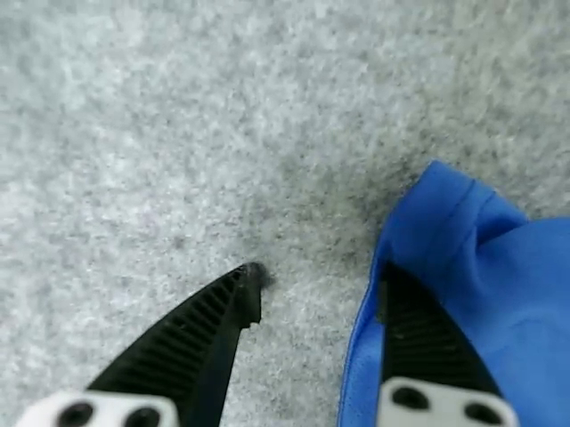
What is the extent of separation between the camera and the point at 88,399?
0.070m

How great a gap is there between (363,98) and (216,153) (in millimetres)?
40

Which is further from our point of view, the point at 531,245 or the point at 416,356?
the point at 531,245

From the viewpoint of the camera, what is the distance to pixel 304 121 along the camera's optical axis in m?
0.103

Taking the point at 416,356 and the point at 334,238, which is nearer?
the point at 416,356

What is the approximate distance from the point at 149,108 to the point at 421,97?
0.222 ft

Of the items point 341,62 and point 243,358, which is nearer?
point 341,62

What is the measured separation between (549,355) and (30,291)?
6.00 inches

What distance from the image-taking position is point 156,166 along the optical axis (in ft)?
0.348

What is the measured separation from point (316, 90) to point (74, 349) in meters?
0.107

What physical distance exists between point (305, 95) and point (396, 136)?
1.02 inches

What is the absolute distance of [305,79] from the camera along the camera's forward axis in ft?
0.324

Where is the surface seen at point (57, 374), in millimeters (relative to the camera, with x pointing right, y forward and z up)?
(-70, 132, -54)

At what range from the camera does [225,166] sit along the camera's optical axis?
0.350 feet

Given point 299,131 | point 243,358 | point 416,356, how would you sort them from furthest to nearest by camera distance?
point 243,358 → point 299,131 → point 416,356

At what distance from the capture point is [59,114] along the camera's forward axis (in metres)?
0.100

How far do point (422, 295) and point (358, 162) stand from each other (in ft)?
0.123

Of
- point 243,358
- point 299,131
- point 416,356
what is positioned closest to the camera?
point 416,356

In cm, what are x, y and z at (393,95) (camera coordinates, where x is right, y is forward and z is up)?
(2.9, 10.1, 2.8)

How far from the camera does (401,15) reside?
0.308 feet

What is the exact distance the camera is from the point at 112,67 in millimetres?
97

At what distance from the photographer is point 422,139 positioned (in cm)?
10.5

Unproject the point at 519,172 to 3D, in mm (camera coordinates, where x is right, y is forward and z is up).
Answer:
(65, 108, 10)
